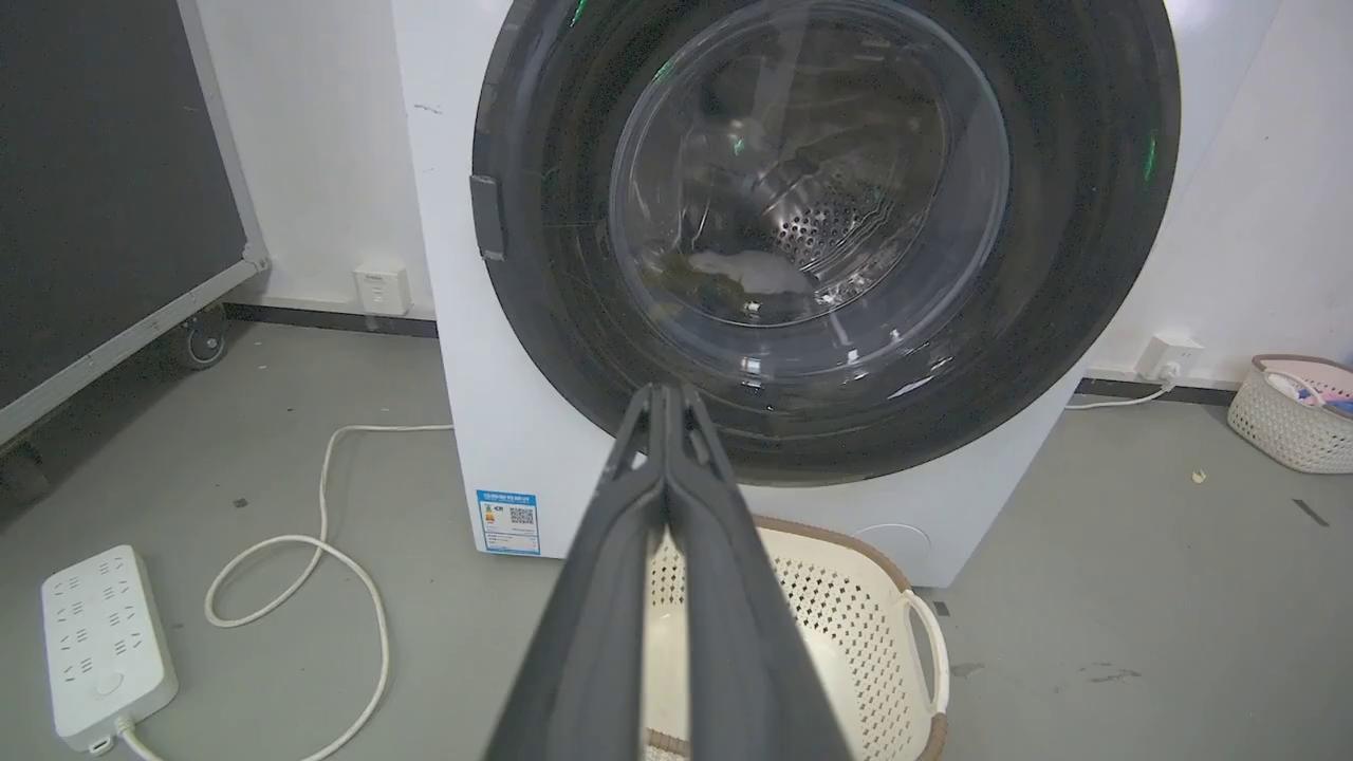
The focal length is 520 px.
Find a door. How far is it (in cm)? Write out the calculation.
Pixel: (1069, 210)
Edges: (478, 243), (1152, 243)
Apparent span = 1152 - 478 = 674 px
Physical span ≈ 49.2 cm
Depth = focal length * physical span / apparent span = 520 * 49.2 / 674 = 38.0 cm
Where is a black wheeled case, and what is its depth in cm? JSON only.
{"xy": [107, 210], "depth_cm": 71.1}
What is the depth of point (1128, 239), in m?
0.357
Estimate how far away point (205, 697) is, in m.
0.518
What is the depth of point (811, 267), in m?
0.467
